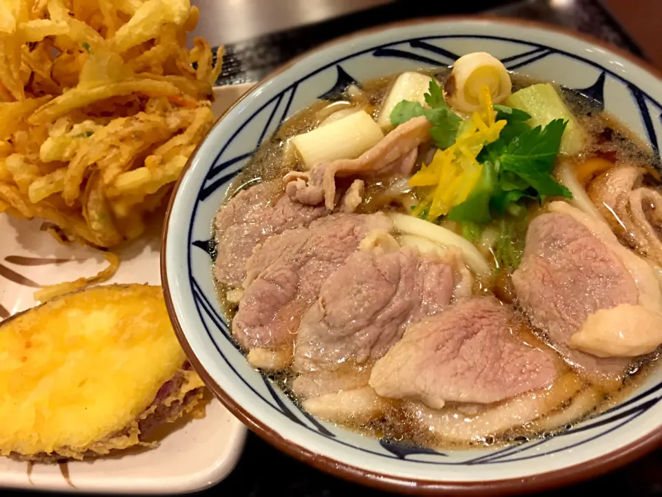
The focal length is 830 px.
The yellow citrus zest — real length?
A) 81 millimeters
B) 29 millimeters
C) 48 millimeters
C)
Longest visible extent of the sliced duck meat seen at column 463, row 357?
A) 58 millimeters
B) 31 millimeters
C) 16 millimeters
A)
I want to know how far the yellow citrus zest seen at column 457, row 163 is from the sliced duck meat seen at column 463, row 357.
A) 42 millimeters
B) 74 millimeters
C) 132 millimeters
B)
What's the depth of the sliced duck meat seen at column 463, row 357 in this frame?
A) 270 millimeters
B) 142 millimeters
A)
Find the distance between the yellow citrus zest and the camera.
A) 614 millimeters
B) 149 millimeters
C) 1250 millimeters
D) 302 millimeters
D)
